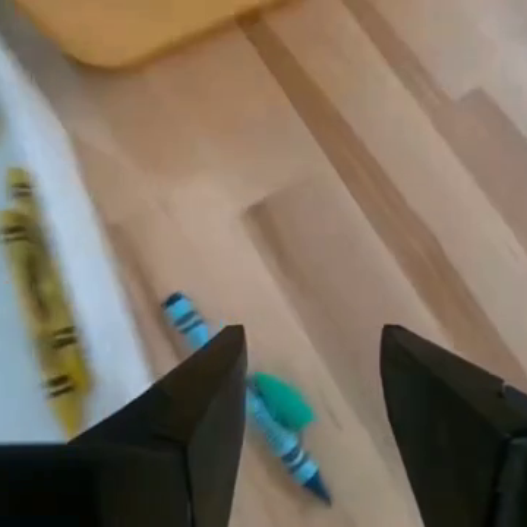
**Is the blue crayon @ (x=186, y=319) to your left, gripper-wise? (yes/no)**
Yes.

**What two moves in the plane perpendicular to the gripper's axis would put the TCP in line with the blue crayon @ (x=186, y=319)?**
Left: 1.7 inches, down: 1.1 inches.

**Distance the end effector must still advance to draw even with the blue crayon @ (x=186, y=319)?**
About 2.5 inches.

